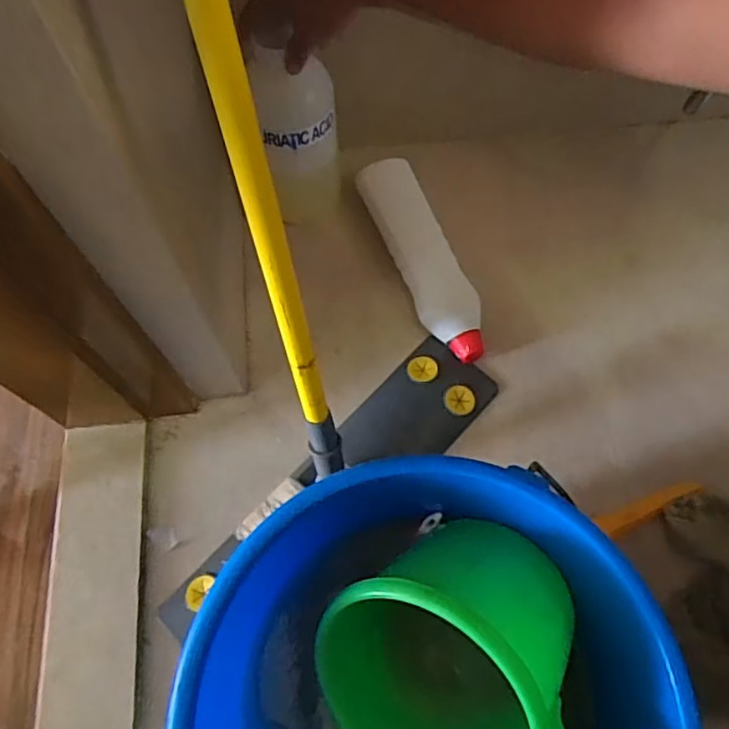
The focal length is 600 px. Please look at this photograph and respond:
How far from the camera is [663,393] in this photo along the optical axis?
62.9 cm

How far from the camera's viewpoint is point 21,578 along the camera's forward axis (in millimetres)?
643

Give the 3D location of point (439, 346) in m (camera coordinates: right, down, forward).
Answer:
(0.080, -0.019, 0.646)

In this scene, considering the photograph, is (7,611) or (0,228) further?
(7,611)

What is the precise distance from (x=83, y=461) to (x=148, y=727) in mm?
246

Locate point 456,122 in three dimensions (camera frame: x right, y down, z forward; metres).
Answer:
(0.111, -0.292, 0.727)

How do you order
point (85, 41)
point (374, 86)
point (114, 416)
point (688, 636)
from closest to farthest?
point (85, 41), point (688, 636), point (114, 416), point (374, 86)

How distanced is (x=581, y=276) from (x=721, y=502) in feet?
0.907

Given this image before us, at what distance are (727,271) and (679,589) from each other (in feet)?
1.200

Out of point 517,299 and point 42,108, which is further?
point 517,299

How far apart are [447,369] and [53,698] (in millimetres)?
461

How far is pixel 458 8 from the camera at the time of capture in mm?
404

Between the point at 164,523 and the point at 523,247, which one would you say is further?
the point at 523,247

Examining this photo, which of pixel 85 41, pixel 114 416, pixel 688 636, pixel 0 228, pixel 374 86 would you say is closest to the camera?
pixel 85 41

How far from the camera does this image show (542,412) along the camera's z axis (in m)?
0.619

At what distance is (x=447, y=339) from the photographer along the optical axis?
0.629 m

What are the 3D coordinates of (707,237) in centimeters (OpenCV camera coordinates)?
(40.5, -15.1, 71.1)

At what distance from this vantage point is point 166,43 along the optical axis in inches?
16.10

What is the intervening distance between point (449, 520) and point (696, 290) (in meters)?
0.453

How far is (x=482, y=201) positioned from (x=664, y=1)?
40.6 cm

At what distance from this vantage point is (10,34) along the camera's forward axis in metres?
0.255

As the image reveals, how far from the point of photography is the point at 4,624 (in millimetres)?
620

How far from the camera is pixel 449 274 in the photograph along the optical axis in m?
0.646
